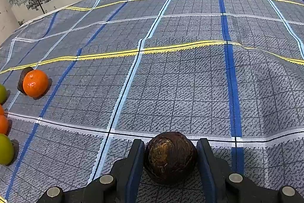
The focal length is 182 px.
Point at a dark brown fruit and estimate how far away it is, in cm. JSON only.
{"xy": [170, 158], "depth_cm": 10.1}
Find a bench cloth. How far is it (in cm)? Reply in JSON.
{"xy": [260, 89], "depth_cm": 14.3}
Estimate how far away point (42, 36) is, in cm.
35.6
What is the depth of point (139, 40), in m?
0.23
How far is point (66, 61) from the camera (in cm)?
24.0
